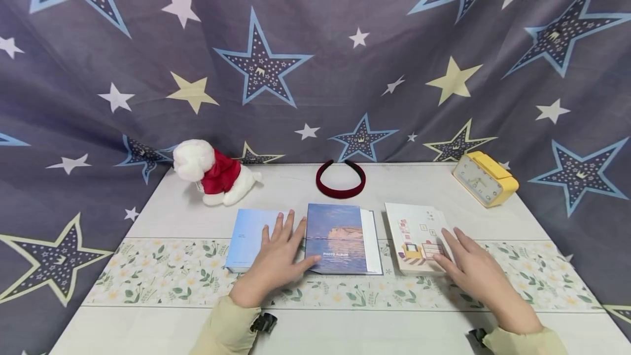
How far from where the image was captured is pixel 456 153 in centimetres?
70.9

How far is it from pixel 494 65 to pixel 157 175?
34.80 inches

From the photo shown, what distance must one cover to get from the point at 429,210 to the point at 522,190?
0.947ft

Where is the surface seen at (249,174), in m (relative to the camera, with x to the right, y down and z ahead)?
(-0.195, -0.010, 0.643)

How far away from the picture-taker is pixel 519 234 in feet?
1.83

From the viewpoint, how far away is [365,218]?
585 mm

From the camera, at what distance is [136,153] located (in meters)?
0.62

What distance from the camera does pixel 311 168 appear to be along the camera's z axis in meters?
0.74

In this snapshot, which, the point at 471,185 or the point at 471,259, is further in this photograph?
the point at 471,185

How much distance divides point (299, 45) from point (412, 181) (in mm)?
484

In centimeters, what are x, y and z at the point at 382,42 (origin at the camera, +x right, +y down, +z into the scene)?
(10.8, -26.8, 42.6)

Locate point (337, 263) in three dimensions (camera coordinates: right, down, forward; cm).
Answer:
(3.2, 19.5, 48.6)

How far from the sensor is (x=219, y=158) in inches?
22.72

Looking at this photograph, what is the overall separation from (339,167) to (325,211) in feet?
0.66

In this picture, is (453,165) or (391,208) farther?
(453,165)

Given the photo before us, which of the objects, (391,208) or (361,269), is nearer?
(361,269)

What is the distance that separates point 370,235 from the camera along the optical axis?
54.9 centimetres

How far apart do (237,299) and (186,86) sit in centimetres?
50.4

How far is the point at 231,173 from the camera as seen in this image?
1.937 ft

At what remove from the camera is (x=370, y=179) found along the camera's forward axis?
26.97 inches

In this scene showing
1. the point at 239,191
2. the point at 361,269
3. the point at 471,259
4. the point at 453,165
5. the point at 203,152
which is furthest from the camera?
the point at 453,165

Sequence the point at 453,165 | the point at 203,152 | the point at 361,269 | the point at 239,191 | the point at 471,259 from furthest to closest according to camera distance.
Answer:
the point at 453,165, the point at 239,191, the point at 203,152, the point at 361,269, the point at 471,259

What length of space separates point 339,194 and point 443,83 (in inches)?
15.20
